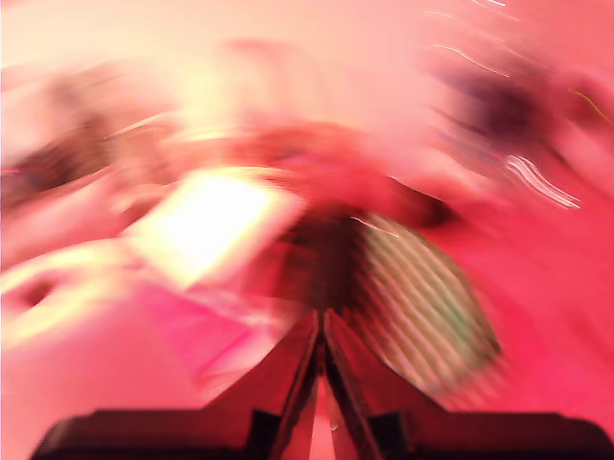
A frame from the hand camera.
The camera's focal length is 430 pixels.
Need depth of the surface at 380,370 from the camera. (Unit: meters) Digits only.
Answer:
0.093
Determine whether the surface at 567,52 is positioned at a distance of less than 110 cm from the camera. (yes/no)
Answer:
Yes
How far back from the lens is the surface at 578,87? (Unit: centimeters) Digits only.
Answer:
52.0
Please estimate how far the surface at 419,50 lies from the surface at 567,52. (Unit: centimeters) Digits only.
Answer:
21.2
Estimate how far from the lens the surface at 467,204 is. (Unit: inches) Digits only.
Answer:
21.9
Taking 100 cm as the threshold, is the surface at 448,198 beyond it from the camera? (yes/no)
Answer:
No
